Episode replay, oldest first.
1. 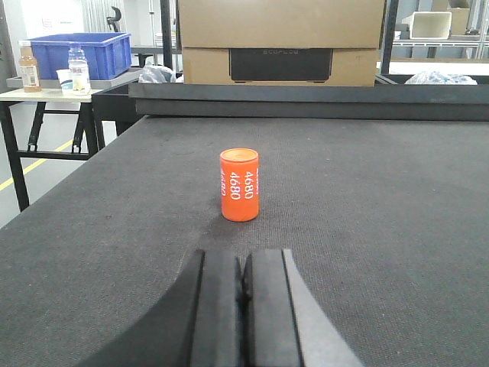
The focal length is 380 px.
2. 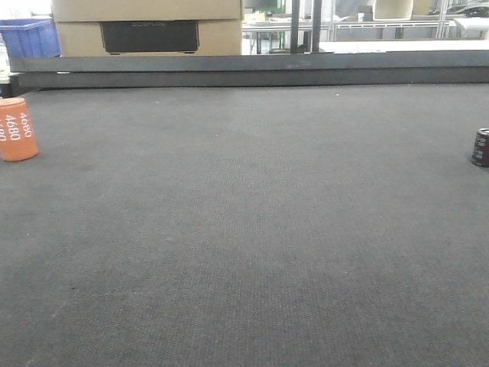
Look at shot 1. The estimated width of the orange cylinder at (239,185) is 0.045 metres.
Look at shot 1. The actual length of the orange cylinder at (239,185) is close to 0.089 metres.
